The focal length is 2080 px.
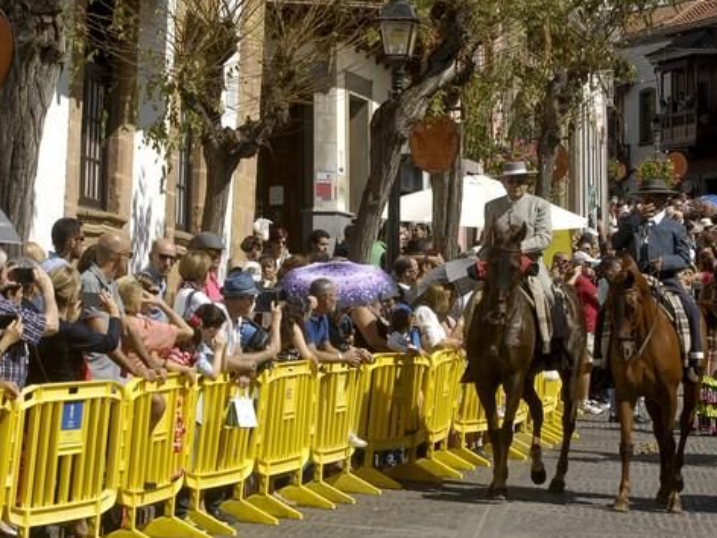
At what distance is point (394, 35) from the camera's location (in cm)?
2132

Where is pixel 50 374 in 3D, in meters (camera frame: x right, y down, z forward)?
(-1.73, 0.59, 11.75)

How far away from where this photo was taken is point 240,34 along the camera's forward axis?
22542mm

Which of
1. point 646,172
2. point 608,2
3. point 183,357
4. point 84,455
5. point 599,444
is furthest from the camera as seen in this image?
point 646,172

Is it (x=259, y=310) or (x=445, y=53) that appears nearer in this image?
(x=259, y=310)

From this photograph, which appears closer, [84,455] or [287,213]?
[84,455]

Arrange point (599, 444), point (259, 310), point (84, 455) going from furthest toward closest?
1. point (599, 444)
2. point (259, 310)
3. point (84, 455)

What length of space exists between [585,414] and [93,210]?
21.6 feet

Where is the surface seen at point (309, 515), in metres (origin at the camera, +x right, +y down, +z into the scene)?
(-0.33, 1.64, 13.86)

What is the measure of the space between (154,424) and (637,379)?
14.9 ft

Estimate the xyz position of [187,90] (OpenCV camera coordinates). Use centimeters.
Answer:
(-172, -180, 2095)

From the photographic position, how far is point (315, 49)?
966 inches

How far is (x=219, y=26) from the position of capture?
21.6 m

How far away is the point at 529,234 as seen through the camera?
16.3 m

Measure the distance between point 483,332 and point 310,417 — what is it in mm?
1699

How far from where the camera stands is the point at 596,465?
59.7 feet

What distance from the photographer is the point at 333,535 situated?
42.1 feet

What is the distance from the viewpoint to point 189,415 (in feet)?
41.6

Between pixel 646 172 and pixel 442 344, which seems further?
pixel 646 172

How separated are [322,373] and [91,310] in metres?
3.23

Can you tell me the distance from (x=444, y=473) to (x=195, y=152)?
35.0ft

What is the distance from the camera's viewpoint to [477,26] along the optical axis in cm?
2540

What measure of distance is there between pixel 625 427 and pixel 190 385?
153 inches
